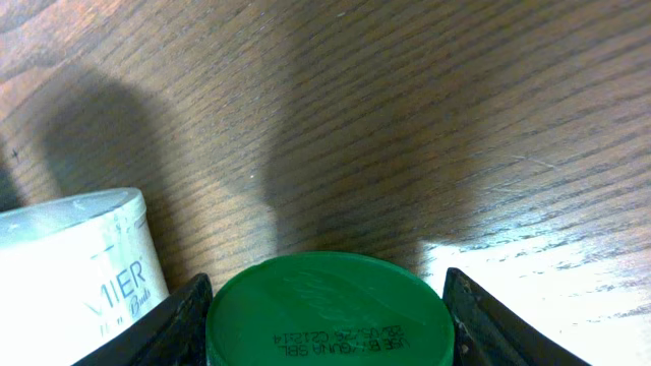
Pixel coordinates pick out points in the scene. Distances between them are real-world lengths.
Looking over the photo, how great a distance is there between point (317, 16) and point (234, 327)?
0.307ft

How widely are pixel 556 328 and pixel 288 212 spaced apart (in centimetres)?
9.9

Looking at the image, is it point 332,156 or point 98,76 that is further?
point 98,76

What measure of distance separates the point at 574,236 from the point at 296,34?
107 millimetres

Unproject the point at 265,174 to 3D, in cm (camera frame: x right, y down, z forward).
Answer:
(-2.1, -0.3, 12.4)

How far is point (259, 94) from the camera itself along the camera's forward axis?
4.60 inches

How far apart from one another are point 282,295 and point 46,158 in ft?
0.481

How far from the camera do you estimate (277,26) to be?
0.359ft

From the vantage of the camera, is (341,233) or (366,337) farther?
(341,233)

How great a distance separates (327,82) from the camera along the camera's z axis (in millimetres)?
109

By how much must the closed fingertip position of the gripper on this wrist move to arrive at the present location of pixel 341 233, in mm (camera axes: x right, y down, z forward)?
(7, -16, 27)

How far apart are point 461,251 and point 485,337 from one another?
0.147ft

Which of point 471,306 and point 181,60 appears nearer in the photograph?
point 471,306

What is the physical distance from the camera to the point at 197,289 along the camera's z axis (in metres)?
0.082

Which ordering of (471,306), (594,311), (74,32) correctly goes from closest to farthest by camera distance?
(471,306) → (594,311) → (74,32)

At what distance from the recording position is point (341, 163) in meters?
0.115

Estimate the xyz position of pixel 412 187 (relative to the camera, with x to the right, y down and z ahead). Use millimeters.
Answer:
(30, 2, 110)

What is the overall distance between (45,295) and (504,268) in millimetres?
137

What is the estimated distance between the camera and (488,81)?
0.096 meters

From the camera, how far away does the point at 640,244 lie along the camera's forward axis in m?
0.095

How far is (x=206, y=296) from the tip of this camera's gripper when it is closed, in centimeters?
3.2

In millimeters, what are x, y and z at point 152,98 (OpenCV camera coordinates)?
(-68, -33, 131)

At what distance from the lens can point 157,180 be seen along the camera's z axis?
14.0cm

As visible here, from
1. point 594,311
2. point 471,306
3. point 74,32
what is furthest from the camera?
point 74,32

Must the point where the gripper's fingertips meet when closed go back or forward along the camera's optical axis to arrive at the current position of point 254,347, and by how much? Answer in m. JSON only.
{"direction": "back", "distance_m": 0.019}

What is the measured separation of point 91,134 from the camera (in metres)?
0.145

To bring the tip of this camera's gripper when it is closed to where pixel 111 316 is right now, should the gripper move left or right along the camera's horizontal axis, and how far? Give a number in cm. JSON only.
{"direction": "left", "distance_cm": 6.6}
